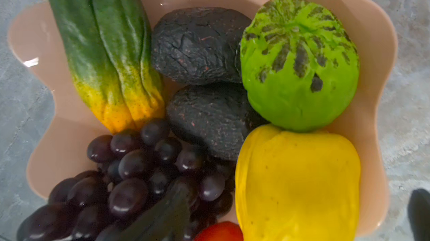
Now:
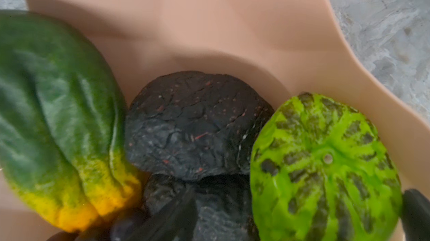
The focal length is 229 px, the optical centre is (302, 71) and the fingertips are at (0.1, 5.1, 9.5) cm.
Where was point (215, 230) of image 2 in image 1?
[219, 122]
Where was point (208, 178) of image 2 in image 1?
[214, 84]
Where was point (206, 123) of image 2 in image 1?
[210, 30]
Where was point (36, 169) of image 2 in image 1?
[90, 62]
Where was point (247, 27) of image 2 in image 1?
out of view
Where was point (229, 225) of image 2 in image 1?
[230, 117]
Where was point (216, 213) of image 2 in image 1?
[220, 108]
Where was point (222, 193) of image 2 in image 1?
[225, 95]
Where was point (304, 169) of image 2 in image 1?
[275, 33]
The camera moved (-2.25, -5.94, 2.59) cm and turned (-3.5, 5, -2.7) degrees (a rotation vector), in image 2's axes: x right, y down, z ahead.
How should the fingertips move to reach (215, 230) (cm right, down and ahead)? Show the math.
Match in image 1: (219, 122)
Lens distortion: small
With the camera's turn undone = (219, 122) rotated by (3.5, -5, 2.7) degrees = (195, 105)
Disparity in y = 105 - 230 = -125 px
Pixels from centre = 105 - 71 = 34 px
Depth = (focal length * move down - pixels from centre * move ahead) / disparity = (229 * (-5.94) - 34 * 2.59) / (-125) = (-1360.26 - 88.06) / (-125) = -1448.32 / (-125) = 11.6 cm
Right of the camera ~ -4.4 cm
Down from the camera ~ 7.5 cm
From the fingertips = (right, down, depth) - fingertips = (-4.4, 7.5, 11.6) - (0.1, 5.1, 9.5) = (-4.5, 2.4, 2.1) cm
Is that point where the fingertips would close? no
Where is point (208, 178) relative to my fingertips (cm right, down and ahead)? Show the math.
Match in image 1: (214, 84)
Lens distortion: small
With the camera's turn undone = (214, 84) rotated by (3.5, -5, 2.7) degrees = (190, 65)
Disparity in y = 65 - 178 = -113 px
Pixels from centre = 65 - 71 = -6 px
Depth = (focal length * move down - pixels from centre * move ahead) / disparity = (229 * (-5.94) - (-6) * 2.59) / (-113) = (-1360.26 - (-15.54)) / (-113) = -1344.72 / (-113) = 11.9 cm
Right of the camera ~ -4.9 cm
Down from the camera ~ 5.2 cm
From the fingertips = (right, down, depth) - fingertips = (-4.9, 5.2, 11.9) - (0.1, 5.1, 9.5) = (-5.0, 0.1, 2.4) cm
Is that point where the fingertips would close? no
